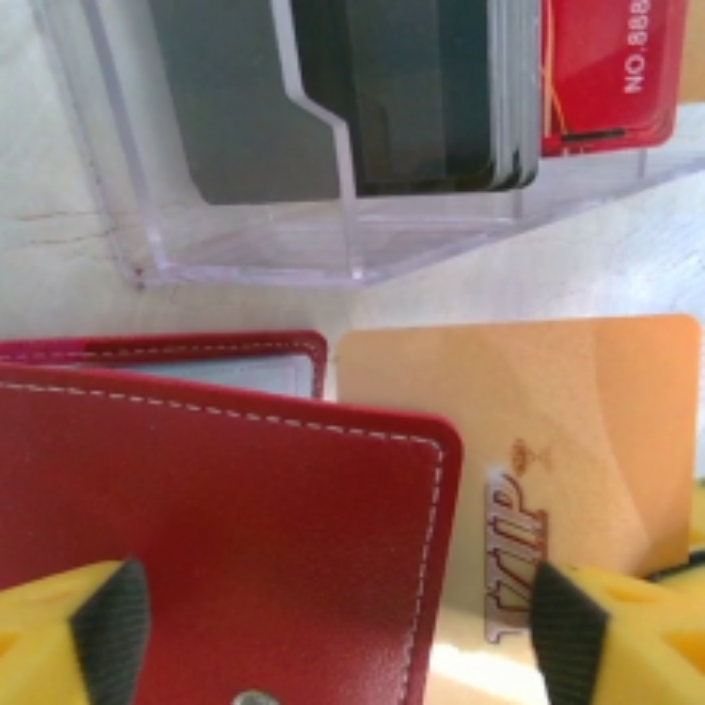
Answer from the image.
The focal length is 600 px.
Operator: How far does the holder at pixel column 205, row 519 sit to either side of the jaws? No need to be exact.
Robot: Something like 0.02 meters left.
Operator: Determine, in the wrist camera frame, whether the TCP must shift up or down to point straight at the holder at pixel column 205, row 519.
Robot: Up, toward the holder at pixel column 205, row 519.
